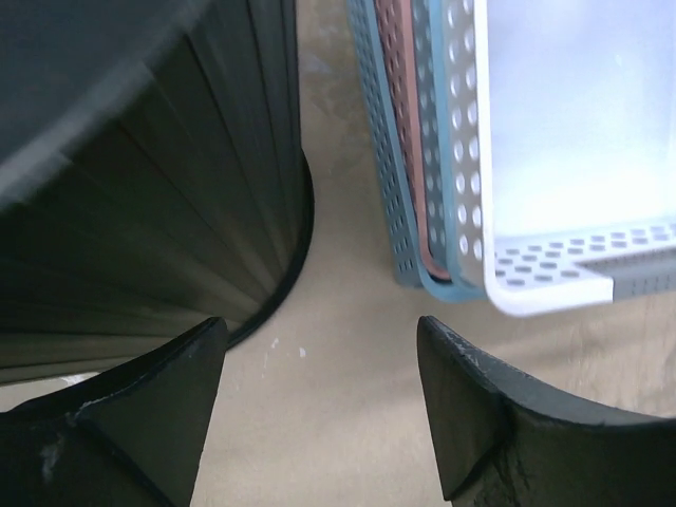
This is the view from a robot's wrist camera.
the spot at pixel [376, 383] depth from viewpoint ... 32 centimeters.
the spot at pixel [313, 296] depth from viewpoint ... 32 centimeters.
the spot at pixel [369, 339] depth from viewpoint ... 32 centimeters.
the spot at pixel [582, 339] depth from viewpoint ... 35 centimeters.
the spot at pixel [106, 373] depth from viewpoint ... 9 centimeters.
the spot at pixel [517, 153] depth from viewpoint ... 26 centimeters.
